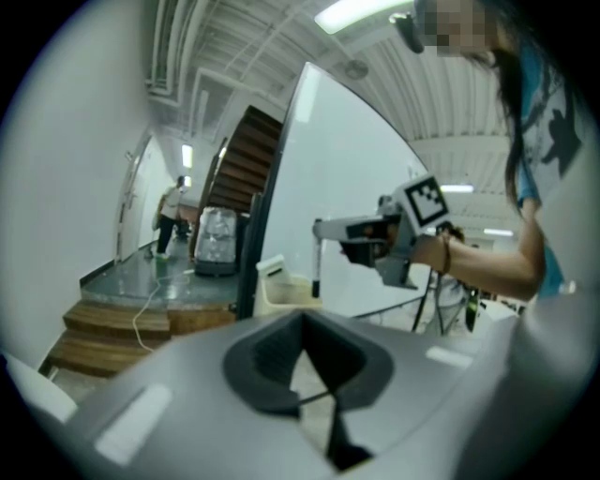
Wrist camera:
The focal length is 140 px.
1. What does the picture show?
A fisheye view past a gripper shows a person on the right holding a device with a black-and-white marker, with a large white panel behind it and another person standing in the background on the left.
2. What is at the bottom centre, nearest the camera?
Dark gripper fingers
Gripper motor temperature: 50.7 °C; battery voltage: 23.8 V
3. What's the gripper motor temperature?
The gripper motor temperature is 50.7 °C.
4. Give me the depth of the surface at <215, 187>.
Around 2.32 meters.
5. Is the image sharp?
No, it's somewhat blurry
